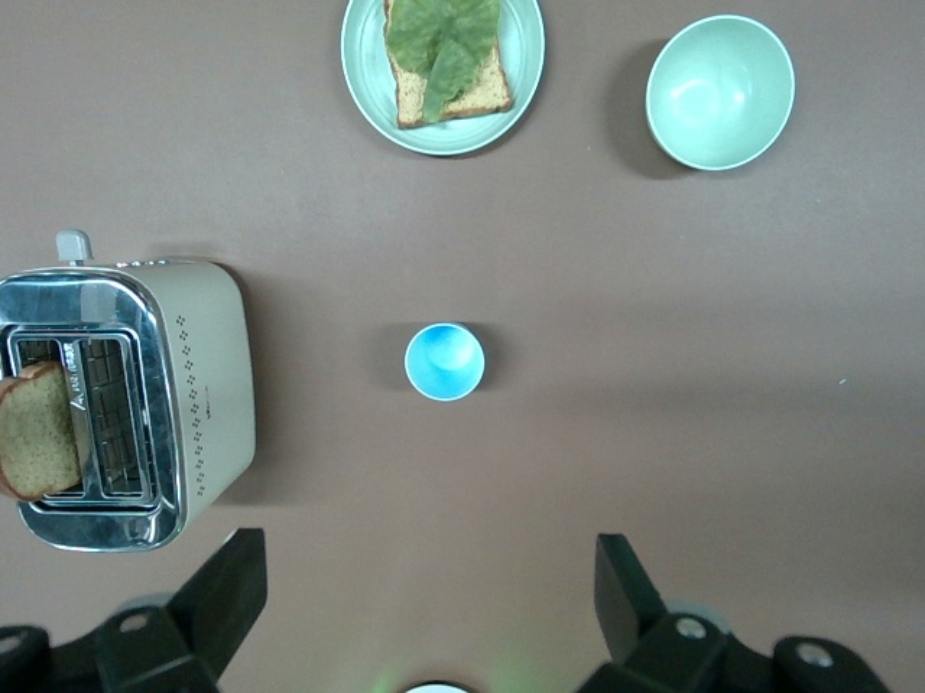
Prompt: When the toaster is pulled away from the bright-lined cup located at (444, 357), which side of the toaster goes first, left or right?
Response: Left.

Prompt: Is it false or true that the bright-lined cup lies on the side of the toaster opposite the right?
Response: False.

